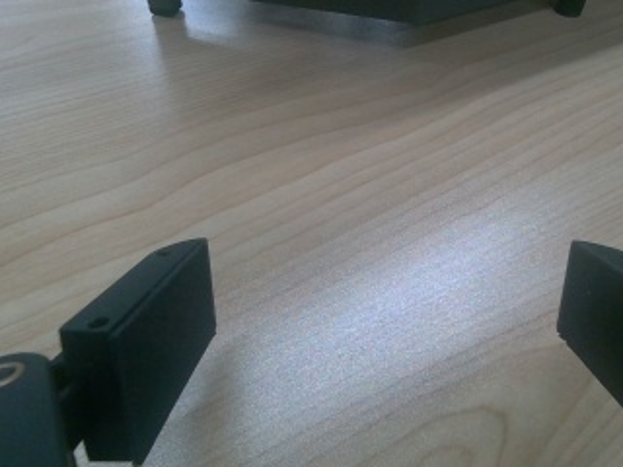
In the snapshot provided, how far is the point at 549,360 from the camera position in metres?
0.116

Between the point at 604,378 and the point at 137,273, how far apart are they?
0.094m

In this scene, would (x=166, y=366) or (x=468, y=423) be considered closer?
(x=166, y=366)

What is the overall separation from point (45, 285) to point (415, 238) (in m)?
0.117

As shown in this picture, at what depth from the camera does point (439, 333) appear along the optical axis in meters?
0.122

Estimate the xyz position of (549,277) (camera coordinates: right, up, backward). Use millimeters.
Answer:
(79, -15, -134)

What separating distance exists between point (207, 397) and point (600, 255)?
0.328 ft

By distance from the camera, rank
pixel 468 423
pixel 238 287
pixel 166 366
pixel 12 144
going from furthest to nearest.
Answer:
pixel 12 144 > pixel 238 287 > pixel 468 423 > pixel 166 366

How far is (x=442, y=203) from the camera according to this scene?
0.505ft

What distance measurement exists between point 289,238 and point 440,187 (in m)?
0.062

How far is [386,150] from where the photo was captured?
0.172 m

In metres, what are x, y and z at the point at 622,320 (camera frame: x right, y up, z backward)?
(0.059, -0.016, -0.074)

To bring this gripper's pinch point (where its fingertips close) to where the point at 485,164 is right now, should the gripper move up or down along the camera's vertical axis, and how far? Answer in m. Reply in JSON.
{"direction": "up", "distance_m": 0.036}

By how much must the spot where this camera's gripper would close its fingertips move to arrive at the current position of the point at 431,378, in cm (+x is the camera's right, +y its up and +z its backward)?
(1.3, -3.3, -0.2)

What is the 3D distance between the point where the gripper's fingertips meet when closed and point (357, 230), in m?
0.036

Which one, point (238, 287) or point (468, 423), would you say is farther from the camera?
point (238, 287)

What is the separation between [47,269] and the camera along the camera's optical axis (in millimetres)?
138

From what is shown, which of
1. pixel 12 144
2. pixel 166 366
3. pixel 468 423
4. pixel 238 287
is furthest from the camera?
pixel 12 144

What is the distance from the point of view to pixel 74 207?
15.4 centimetres

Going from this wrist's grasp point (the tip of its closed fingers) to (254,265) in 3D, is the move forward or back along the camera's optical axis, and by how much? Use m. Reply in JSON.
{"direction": "forward", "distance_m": 0.026}

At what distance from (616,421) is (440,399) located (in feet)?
0.156

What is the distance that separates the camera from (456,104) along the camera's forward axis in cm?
19.2

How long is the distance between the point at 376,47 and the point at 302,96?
6.0cm

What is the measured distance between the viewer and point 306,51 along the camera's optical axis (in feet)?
0.718

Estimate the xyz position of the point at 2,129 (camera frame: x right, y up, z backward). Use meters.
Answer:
(-0.123, 0.042, -0.180)

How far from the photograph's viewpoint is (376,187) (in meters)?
0.159

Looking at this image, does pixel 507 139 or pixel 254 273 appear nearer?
pixel 254 273
